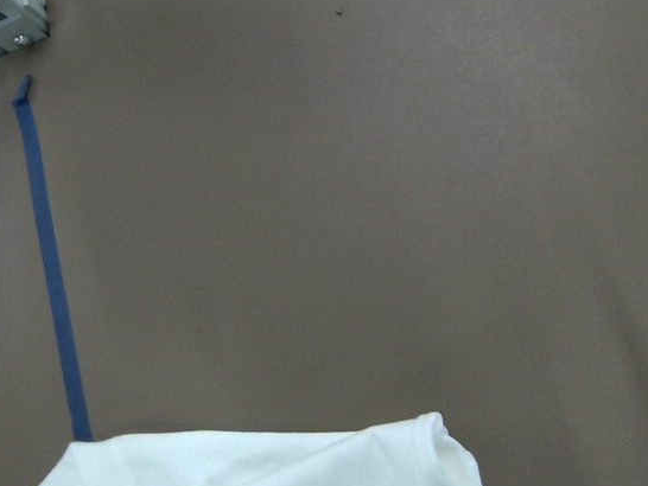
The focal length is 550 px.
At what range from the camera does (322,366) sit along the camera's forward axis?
0.26 m

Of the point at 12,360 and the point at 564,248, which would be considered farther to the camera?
the point at 12,360

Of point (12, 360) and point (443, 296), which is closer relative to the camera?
point (443, 296)

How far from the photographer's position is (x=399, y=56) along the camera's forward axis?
0.894ft

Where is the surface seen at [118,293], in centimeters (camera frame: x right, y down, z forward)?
(-10.8, 2.6, 28.8)

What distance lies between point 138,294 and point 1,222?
9.8 cm

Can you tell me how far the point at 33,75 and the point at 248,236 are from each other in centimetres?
16.7

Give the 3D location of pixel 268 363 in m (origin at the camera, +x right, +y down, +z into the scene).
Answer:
(-0.026, 0.058, 0.263)

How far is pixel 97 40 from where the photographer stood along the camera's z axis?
0.32 metres

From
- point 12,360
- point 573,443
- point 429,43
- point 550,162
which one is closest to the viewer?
point 573,443

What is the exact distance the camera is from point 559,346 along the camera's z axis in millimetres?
234

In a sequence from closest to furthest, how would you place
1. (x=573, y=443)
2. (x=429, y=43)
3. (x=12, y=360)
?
(x=573, y=443) → (x=429, y=43) → (x=12, y=360)

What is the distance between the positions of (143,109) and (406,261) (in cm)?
16.6

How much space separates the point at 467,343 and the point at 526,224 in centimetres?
5.9

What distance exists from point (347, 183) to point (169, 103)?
0.11 m

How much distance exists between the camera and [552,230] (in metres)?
0.24

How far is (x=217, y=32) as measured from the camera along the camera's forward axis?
29.8 cm

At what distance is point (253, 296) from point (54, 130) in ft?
0.51

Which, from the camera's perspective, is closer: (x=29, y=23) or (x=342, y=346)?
(x=342, y=346)

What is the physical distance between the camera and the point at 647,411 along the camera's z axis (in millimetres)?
222

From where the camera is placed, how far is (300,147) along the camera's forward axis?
0.908ft

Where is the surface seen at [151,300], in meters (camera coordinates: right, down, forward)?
(-0.089, 0.030, 0.283)

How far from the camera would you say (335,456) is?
245 mm
